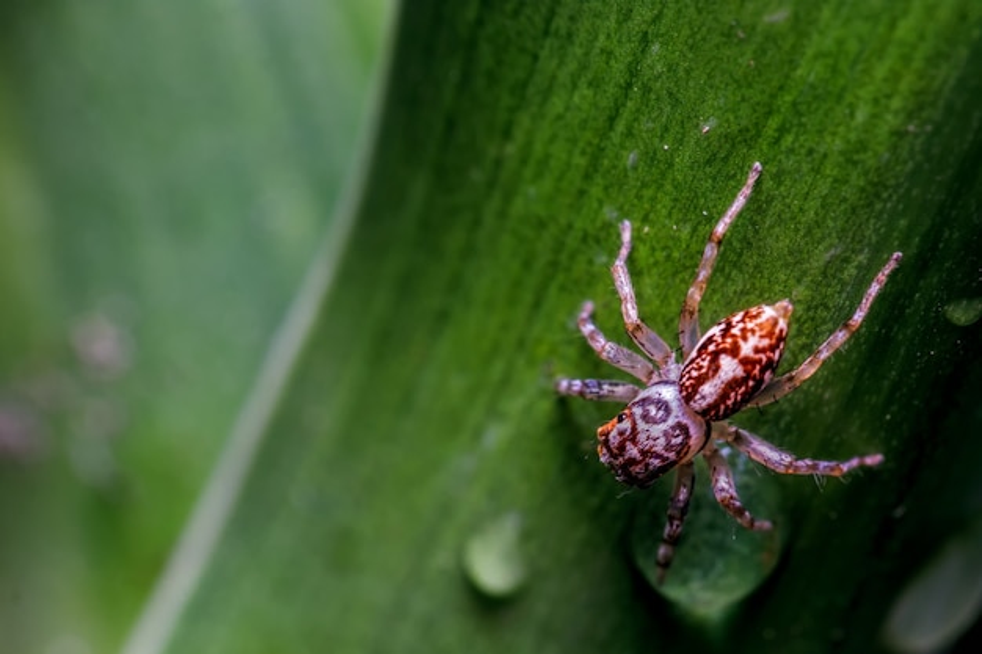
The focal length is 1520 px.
(1) Looking at this photo, what's the depth of the spot at (347, 356)?
[A] 54 mm
[B] 34 mm
Solution: A
(2) Please estimate how far the water droplet on leaf located at (496, 557) lies from the spot at (931, 380).
Solution: 16 mm
(3) How far is the dew drop located at (712, 546) to the brown and white spider located at (703, 389)?
Solution: 9 mm
(4) From this vantage point, how far off is the water droplet on leaf located at (496, 557)?
[A] 50 mm
[B] 26 mm
Solution: A
(5) How far does the brown and white spider located at (703, 389) lie from the point of view of this shot?
[A] 56 mm
[B] 38 mm
[C] 121 mm
[D] 82 mm
Solution: A
(6) the camera and the dew drop located at (712, 546) more than 100 mm apart?
[A] Yes
[B] No
Solution: B
(7) What distance separates the spot at (777, 16) from the spot at (742, 160)?
Solution: 4 mm
